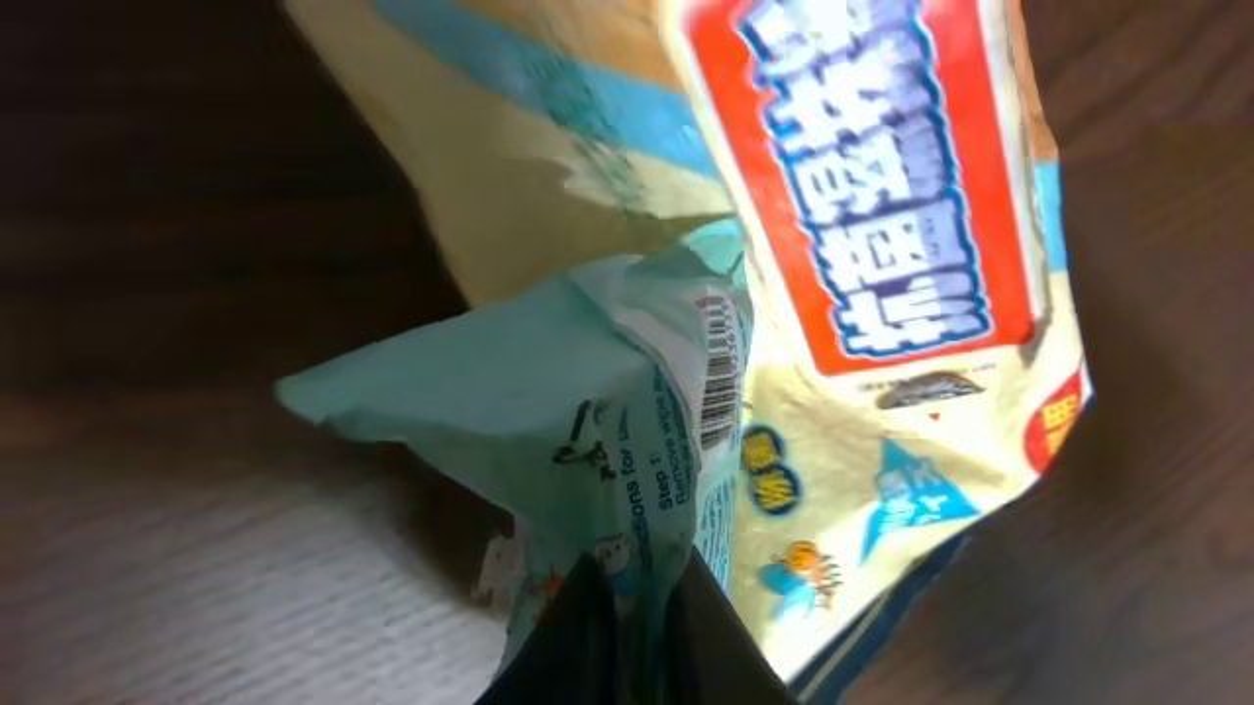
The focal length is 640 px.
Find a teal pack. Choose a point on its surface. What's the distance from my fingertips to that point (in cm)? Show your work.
Where the fingertips would meet: pixel (625, 579), depth ~ 9.5 cm
Teal pack: pixel (559, 394), depth ~ 8.7 cm
Forward = object depth - fingertip depth = 8.7 - 9.5 = -0.8 cm
Right of the fingertips ~ -0.9 cm
Down from the fingertips ~ -2.8 cm
Straight-line distance = sqrt(forward**2 + right**2 + down**2) = sqrt((-0.8)**2 + (-0.9)**2 + (-2.8)**2) = 3.0 cm
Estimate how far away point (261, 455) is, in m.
0.126
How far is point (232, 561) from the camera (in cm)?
12.5
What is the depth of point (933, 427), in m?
0.137
